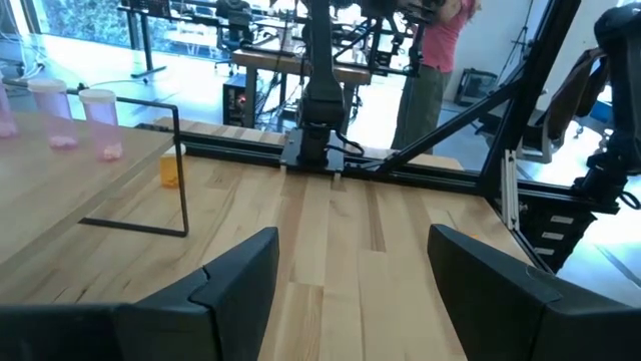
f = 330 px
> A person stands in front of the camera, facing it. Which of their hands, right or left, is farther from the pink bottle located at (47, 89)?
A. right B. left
B
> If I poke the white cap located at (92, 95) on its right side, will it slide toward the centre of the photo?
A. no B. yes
A
